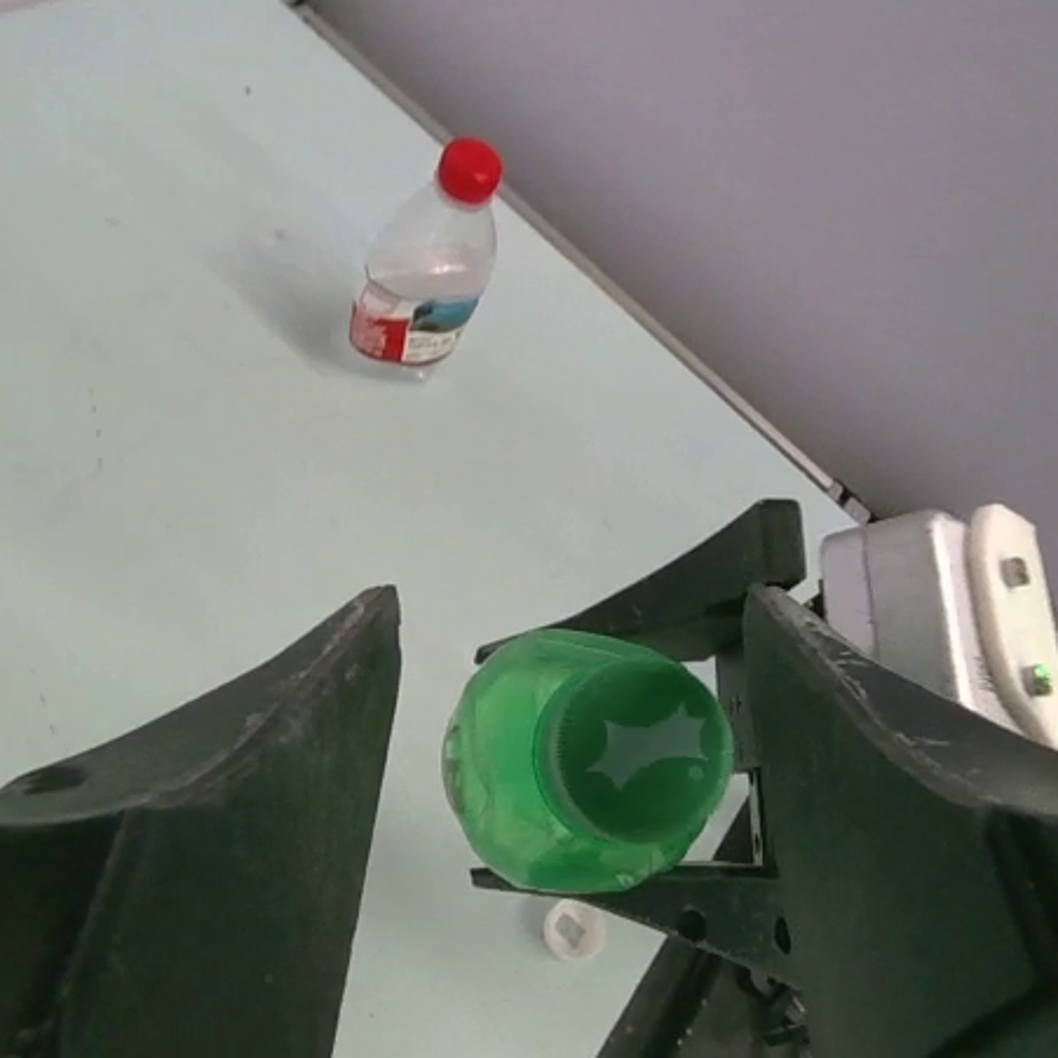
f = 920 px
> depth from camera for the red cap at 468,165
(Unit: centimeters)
Approx. 46.2 centimeters
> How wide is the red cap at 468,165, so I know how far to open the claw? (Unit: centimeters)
Approx. 3.1 centimeters
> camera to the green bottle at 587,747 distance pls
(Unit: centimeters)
Approx. 14.8 centimeters
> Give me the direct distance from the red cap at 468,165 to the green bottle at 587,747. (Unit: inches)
Approx. 15.1 inches
